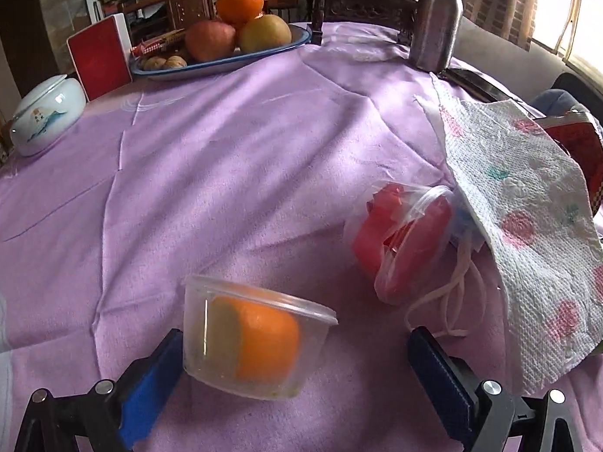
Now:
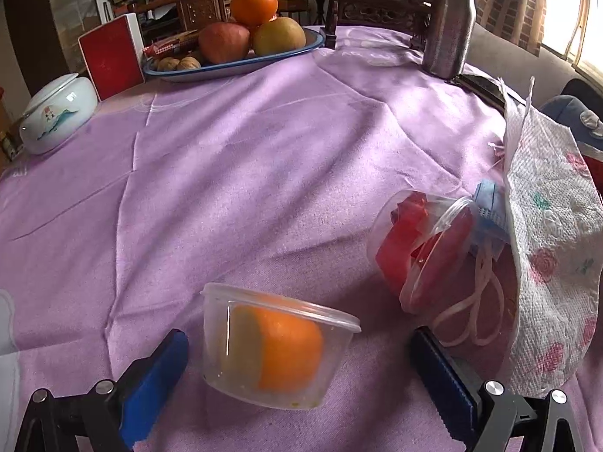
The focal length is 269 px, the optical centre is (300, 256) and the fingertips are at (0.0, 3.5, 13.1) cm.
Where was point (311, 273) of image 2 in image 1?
[289, 265]
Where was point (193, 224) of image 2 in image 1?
[175, 220]
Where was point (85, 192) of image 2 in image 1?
[73, 191]
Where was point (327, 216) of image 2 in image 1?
[306, 209]
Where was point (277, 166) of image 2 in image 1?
[258, 162]
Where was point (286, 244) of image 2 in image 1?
[264, 236]
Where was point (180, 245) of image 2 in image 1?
[163, 240]
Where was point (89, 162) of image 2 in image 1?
[78, 162]
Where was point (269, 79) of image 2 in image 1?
[254, 76]
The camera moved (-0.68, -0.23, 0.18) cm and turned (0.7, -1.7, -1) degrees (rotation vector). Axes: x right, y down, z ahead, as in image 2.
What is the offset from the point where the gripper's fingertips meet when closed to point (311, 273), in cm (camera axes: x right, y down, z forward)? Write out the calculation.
Same point in image 1: (289, 265)
Lens distortion: small
With the camera's turn undone = (289, 265) rotated by (-0.7, 1.7, 1) degrees = (297, 268)
Parallax in x = 297 - 311 = -14 px
Pixels from centre = 297 - 300 = -3 px
Depth = (focal length · move right - pixels from centre · move ahead) / parallax = (269 · (-0.68) - (-3) · 0.18) / (-14) = (-182.92 - (-0.54)) / (-14) = -182.38 / (-14) = 13.0 cm
Right of the camera = (x - centre x) · depth / focal length = (311 - 300) · 13.0 / 269 = 0.5 cm
Down from the camera = (y - centre y) · depth / focal length = (273 - 256) · 13.0 / 269 = 0.8 cm
From the fingertips = (right, down, depth) - fingertips = (0.5, 0.8, 13.0) - (0.0, 3.5, 13.1) = (0.5, -2.7, -0.1) cm
Would the fingertips close on that exact spot? no
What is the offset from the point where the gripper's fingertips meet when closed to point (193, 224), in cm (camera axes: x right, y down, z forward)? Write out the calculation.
Same point in image 1: (175, 220)
Lens distortion: small
With the camera's turn undone = (175, 220) rotated by (-0.7, 1.7, 1) degrees = (185, 222)
Parallax in x = 185 - 193 = -8 px, too small to triangulate
Depth by eye ≈ 14.6 cm
Right of the camera ≈ -6.2 cm
Down from the camera ≈ -1.8 cm
From the fingertips = (right, down, depth) - fingertips = (-6.2, -1.8, 14.6) - (0.0, 3.5, 13.1) = (-6.2, -5.3, 1.5) cm
Would the fingertips close on that exact spot? no
